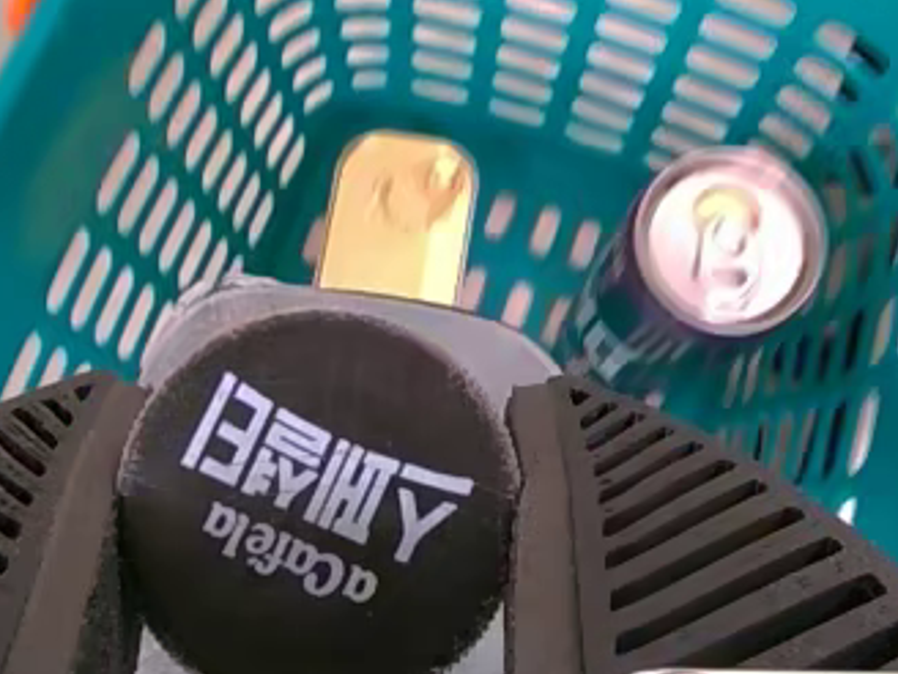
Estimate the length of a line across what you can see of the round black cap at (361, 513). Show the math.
Real size ≈ 3.7 cm
Edges: (120, 493), (508, 526)
Apparent size = sqrt((508 - 120)^2 + (526 - 493)^2) = 389 px
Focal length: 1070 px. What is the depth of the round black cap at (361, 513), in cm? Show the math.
Distance from the camera = focal length * real size / apparent size = 1070 * 3.7 / 389 = 10.2 cm
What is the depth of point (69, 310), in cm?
32.1
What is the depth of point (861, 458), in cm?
29.4
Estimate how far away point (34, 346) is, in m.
0.31
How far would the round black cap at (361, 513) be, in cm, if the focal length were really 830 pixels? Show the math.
Distance from the camera = focal length * real size / apparent size = 830 * 3.7 / 389 = 7.9 cm
